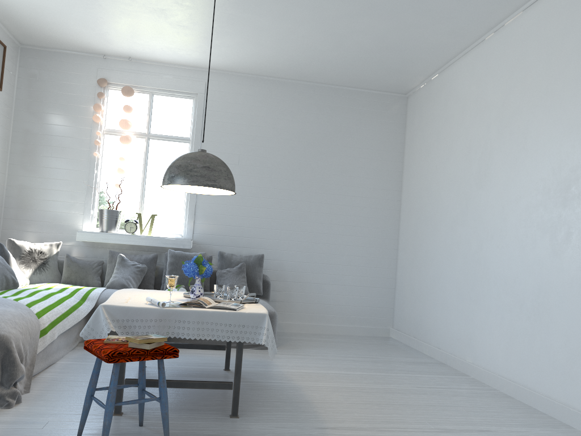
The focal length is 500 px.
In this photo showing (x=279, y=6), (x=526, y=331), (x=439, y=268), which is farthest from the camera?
(x=439, y=268)

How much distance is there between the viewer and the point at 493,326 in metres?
4.94

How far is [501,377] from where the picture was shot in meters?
4.71

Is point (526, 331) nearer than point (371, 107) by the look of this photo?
Yes

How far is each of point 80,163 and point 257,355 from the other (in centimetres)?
368

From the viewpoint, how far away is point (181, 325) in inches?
131

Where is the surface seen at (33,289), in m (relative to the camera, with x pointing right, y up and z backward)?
(-2.73, -0.66, -5.33)

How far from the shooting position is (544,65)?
4492mm

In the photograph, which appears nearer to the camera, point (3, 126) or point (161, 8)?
point (161, 8)

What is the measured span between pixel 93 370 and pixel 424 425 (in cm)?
225

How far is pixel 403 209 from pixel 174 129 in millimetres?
3546

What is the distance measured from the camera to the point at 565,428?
3720 mm

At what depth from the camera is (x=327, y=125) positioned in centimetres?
751

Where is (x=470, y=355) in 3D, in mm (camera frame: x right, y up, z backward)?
(1905, -1358, -5320)

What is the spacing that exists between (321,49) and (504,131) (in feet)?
8.08

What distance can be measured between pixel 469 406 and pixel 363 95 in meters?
4.92

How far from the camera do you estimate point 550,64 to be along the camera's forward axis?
4.42 meters

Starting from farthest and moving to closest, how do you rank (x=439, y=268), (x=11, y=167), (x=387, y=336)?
1. (x=387, y=336)
2. (x=11, y=167)
3. (x=439, y=268)

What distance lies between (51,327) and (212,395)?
160 centimetres

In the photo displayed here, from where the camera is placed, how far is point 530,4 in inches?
187

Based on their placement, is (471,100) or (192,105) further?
(192,105)

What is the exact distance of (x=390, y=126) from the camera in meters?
7.67

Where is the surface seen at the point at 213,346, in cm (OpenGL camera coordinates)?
(-72, -112, -470)
